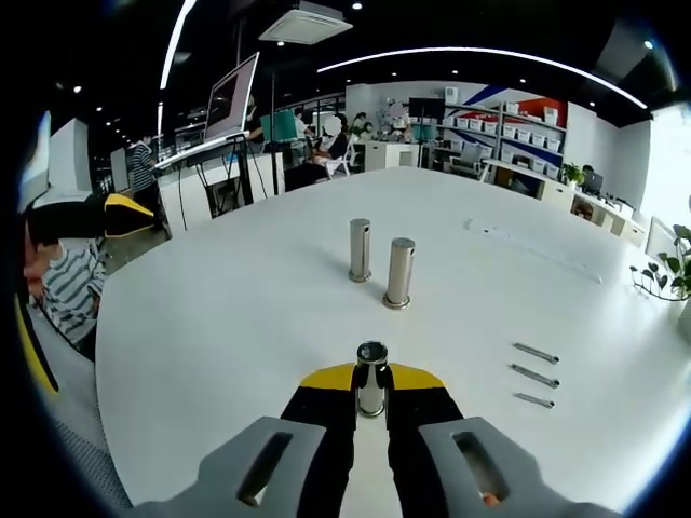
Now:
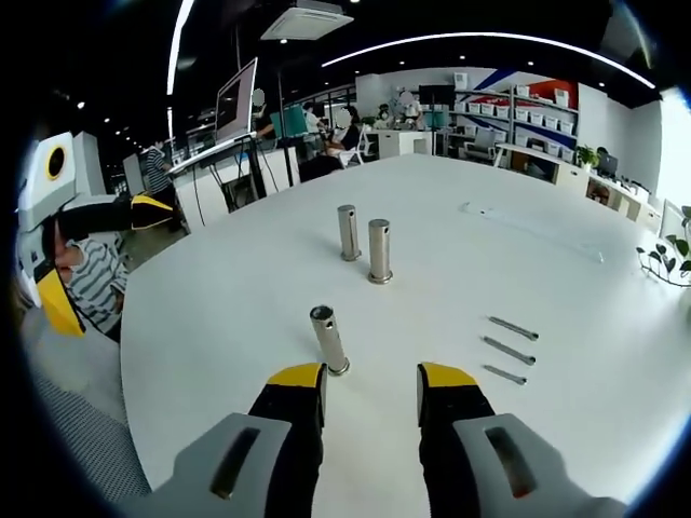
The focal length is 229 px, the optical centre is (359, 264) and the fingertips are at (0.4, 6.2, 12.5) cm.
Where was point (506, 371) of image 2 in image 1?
[535, 397]
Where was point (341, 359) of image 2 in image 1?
[374, 401]
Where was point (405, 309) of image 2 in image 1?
[428, 337]
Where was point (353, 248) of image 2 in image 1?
[363, 268]
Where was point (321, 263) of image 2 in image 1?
[326, 282]
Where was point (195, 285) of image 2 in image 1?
[180, 300]
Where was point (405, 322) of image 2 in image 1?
[431, 352]
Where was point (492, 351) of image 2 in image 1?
[520, 378]
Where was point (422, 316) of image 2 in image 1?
[448, 345]
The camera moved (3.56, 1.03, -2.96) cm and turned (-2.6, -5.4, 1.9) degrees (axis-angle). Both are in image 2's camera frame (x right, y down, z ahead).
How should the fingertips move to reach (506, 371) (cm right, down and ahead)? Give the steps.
Match in image 1: (535, 397)
Lens distortion: too large to triangulate
Depth by eye ≈ 13.6 cm
Right of the camera ≈ 11.4 cm
Down from the camera ≈ 8.3 cm
From the fingertips = (right, down, depth) - fingertips = (11.4, 8.3, 13.6) - (0.4, 6.2, 12.5) = (11.0, 2.1, 1.1) cm
Is that point where the fingertips would close? no
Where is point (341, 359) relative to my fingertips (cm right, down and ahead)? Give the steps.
Match in image 1: (374, 401)
Lens distortion: noticeable, but triangulation still works here
Without the rotation = (374, 401) rotated by (2.6, 5.4, -1.9) degrees = (400, 388)
Disparity in x = 400 - 341 = 59 px
Pixels from centre = 400 - 359 = 41 px
Depth = (focal length · move right - pixels from centre · move ahead) / disparity = (229 · 3.56 - 41 · (-2.96)) / 59 = (815.24 - (-121.36)) / 59 = 936.6 / 59 = 15.9 cm
Right of the camera ≈ -1.3 cm
Down from the camera ≈ 7.1 cm
From the fingertips = (right, down, depth) - fingertips = (-1.3, 7.1, 15.9) - (0.4, 6.2, 12.5) = (-1.7, 0.9, 3.4) cm
Is that point where the fingertips would close? no
